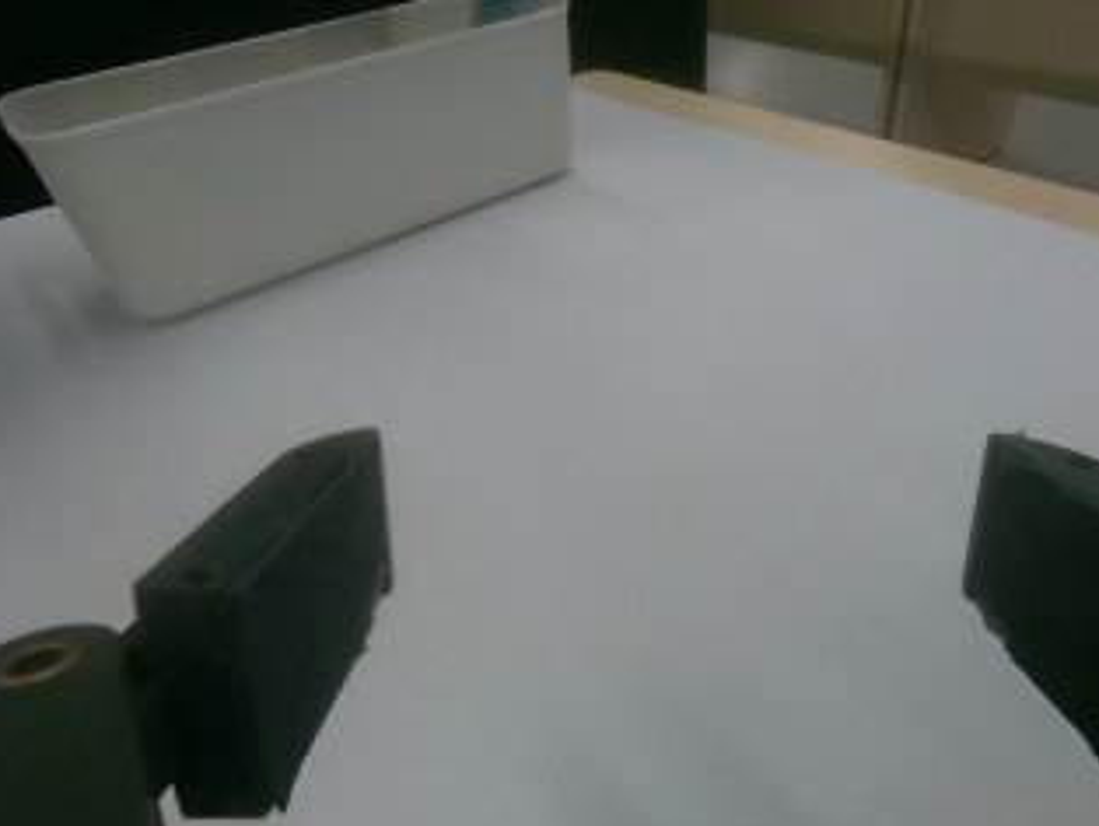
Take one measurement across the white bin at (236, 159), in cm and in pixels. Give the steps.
Physical span ≈ 25.6 cm
Edges: (63, 210), (565, 99)
Apparent span = sqrt((565 - 63)^2 + (210 - 99)^2) = 514 px
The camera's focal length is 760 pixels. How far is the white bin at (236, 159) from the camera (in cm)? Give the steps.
Depth = focal length * physical span / apparent span = 760 * 25.6 / 514 = 37.9 cm
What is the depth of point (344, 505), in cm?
8.3
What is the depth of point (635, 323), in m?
0.34
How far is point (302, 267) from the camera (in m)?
0.39
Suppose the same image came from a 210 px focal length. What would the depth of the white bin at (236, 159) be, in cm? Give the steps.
Depth = focal length * physical span / apparent span = 210 * 25.6 / 514 = 10.5 cm
